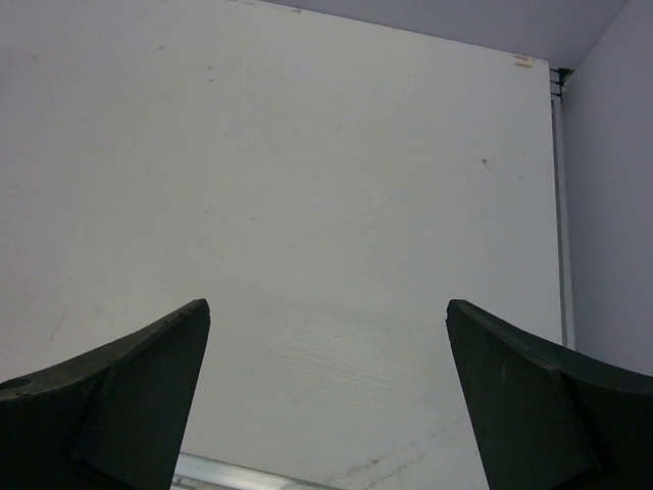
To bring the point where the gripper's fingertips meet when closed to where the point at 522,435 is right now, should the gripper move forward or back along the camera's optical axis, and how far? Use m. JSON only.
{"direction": "back", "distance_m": 0.056}

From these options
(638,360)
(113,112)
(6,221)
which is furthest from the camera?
(113,112)

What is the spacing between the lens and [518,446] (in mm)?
94

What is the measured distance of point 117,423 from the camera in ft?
0.279

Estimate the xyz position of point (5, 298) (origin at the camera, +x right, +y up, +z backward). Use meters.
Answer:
(-0.364, -0.057, -0.443)

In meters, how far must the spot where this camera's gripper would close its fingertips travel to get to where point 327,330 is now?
0.317

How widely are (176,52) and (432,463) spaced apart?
26.47 inches

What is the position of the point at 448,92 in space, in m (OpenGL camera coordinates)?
(0.188, 0.249, -0.640)

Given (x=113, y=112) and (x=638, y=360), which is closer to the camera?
(x=638, y=360)

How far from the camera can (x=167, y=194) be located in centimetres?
51.7

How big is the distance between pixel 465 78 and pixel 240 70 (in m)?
0.366

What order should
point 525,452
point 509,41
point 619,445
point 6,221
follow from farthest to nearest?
point 509,41, point 6,221, point 525,452, point 619,445

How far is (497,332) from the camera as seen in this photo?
0.347ft

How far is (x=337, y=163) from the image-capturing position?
0.560 metres

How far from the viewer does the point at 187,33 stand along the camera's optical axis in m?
0.652

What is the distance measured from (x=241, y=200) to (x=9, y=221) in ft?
0.916

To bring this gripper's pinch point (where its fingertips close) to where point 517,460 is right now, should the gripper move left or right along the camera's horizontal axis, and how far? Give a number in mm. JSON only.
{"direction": "right", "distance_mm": 47}

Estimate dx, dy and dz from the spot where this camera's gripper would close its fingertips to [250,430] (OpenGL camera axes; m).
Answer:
(-0.080, -0.163, -0.258)

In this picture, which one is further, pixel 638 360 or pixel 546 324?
pixel 546 324

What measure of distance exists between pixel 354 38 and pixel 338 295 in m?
0.460

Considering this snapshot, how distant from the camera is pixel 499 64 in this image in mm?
679

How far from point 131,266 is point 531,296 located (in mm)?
487

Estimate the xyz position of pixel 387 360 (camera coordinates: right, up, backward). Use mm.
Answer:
(62, -126, -448)

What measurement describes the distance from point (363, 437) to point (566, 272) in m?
0.341

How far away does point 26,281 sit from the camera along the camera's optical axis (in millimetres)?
454

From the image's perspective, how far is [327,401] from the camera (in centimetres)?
42.4

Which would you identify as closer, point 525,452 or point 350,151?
point 525,452
